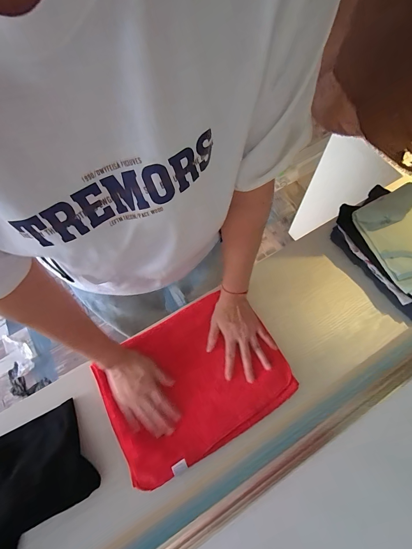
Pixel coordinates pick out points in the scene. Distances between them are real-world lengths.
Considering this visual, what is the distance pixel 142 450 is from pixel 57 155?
21.10 inches

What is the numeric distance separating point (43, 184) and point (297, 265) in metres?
0.613

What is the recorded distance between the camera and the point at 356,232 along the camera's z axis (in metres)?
0.686

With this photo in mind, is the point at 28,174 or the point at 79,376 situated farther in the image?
the point at 79,376

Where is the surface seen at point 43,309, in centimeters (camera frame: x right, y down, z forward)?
(-25.2, 5.4, 43.2)

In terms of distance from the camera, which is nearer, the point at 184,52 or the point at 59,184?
the point at 184,52

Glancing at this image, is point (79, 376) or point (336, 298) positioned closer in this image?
point (336, 298)

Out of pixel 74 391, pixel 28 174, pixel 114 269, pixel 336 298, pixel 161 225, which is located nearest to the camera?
pixel 28 174

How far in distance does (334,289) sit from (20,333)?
64.12 inches

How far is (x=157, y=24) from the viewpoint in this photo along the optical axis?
0.548ft

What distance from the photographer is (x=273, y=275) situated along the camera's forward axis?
0.714 meters

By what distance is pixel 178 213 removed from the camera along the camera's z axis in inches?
10.92

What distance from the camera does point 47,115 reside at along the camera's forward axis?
0.188 m

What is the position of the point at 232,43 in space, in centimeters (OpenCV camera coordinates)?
(1.8, -16.0, 19.3)

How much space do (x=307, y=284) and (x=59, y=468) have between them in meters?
0.643

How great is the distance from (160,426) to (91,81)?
0.563m

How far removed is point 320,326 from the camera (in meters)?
0.663

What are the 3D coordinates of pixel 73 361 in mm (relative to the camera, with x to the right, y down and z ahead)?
(-702, 463, 1472)

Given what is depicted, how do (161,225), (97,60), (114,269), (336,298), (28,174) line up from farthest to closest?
(336,298) > (114,269) > (161,225) > (28,174) > (97,60)

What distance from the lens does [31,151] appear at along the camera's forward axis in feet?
0.643

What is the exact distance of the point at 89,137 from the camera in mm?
204

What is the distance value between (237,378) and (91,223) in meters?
0.457

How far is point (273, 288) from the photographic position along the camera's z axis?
709mm
